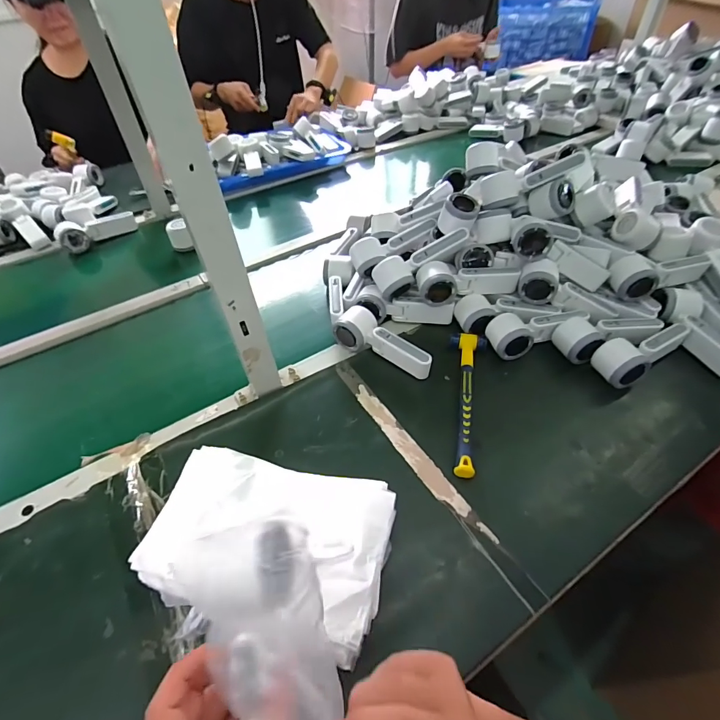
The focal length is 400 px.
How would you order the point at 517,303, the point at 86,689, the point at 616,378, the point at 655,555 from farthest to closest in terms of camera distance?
the point at 655,555 → the point at 517,303 → the point at 616,378 → the point at 86,689

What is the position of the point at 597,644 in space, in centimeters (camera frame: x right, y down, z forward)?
(64.7, 77.5, 109.0)

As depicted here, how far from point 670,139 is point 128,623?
1498mm

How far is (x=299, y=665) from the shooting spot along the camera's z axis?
0.807 ft

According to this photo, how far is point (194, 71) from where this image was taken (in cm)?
143.1

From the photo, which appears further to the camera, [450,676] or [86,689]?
[86,689]

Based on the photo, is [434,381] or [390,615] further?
[434,381]

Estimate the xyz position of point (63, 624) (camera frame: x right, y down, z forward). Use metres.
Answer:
(-0.306, 0.273, 0.412)

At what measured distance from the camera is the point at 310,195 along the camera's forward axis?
1149 millimetres

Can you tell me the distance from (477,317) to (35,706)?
0.680m

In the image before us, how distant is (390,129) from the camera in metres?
1.296

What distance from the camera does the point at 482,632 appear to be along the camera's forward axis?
1.298 feet

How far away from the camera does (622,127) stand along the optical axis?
1084mm

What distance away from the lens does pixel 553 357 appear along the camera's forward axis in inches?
25.23

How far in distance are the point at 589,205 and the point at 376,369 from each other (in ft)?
1.479

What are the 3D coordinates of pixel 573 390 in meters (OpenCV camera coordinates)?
(0.326, 0.046, 0.608)

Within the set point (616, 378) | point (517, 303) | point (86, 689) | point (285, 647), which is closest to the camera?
point (285, 647)

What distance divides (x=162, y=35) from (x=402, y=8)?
1.735 meters

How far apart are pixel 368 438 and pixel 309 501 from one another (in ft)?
0.427

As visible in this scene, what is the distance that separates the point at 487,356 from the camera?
0.628 metres

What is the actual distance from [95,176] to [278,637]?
51.56 inches

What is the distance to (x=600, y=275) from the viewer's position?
25.50 inches

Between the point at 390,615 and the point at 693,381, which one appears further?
the point at 693,381
